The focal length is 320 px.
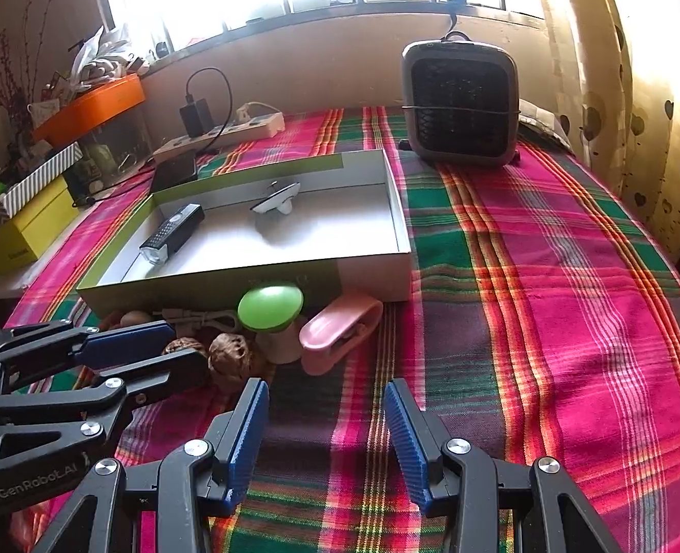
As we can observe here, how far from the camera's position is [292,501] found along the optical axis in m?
0.11

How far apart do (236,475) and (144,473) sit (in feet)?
0.09

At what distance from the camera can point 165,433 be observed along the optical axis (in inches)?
5.23

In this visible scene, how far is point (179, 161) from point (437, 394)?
50.8 cm

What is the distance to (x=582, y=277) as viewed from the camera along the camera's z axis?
173 millimetres

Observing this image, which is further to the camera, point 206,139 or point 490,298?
point 206,139

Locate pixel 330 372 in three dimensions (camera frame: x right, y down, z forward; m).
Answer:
(-0.004, 0.048, 0.152)

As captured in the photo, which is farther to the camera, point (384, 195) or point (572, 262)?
point (384, 195)

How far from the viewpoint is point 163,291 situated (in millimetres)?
180

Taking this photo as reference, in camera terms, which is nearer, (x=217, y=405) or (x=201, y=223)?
(x=217, y=405)

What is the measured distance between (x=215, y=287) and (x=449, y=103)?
26.6cm

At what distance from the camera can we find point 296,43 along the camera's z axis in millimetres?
496

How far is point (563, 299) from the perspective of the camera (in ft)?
0.53

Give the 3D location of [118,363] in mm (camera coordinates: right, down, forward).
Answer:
(-117, 43, 132)

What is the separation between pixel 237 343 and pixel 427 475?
10.7 centimetres

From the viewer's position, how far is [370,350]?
0.521 ft

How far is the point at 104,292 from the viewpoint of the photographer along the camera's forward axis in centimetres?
18.4

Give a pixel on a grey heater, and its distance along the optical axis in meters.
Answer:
(461, 108), 0.257 meters

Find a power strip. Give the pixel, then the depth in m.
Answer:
(223, 129), 0.465 m

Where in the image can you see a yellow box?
(25, 225)
